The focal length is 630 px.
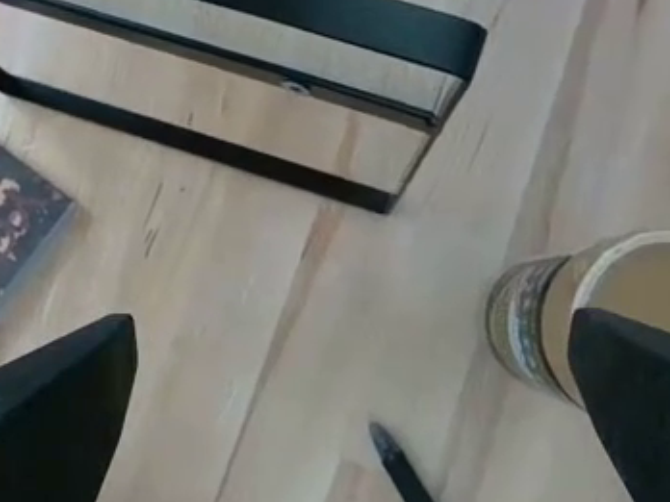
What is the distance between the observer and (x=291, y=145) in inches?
11.74

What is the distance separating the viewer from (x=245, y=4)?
110mm

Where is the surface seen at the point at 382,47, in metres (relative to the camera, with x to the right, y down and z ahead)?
(0.008, -0.036, 0.110)

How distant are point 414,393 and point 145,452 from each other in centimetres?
12.7

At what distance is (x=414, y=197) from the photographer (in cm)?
29.7

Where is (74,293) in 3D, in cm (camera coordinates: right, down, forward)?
(-12.5, 2.0, 29.1)

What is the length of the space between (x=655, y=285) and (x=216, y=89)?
0.209 metres

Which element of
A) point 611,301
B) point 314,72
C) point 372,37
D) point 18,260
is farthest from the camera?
point 18,260

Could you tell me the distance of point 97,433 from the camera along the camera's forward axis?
0.290ft

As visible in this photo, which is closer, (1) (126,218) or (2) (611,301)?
(2) (611,301)

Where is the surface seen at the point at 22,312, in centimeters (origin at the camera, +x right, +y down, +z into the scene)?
(-15.0, 3.0, 28.9)

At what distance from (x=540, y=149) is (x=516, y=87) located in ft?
0.104

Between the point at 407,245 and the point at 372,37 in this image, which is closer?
the point at 372,37

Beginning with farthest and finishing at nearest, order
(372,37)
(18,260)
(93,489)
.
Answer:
(18,260) > (372,37) > (93,489)

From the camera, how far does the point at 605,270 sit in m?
0.183

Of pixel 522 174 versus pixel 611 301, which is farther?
pixel 522 174

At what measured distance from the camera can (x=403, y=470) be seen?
0.286 metres

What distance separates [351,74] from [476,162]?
0.615ft

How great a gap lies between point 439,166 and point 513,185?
0.035 m

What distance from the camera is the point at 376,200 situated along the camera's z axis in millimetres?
296

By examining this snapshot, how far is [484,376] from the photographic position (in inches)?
11.48

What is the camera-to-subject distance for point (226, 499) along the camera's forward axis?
285mm

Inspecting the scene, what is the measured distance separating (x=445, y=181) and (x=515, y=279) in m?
0.065
